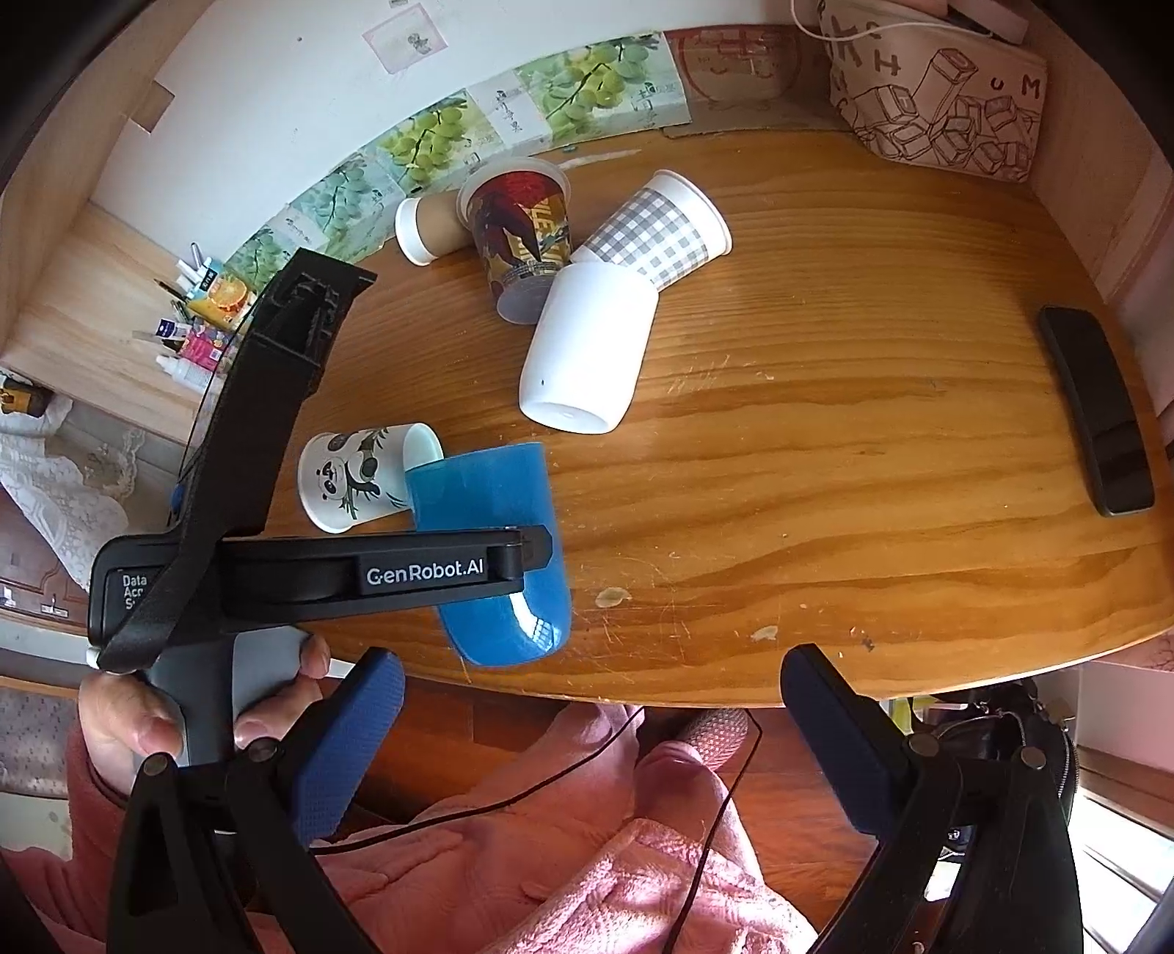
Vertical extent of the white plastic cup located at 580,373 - 56 mm.
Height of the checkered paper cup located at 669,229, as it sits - 67 mm.
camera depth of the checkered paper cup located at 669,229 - 219 mm.
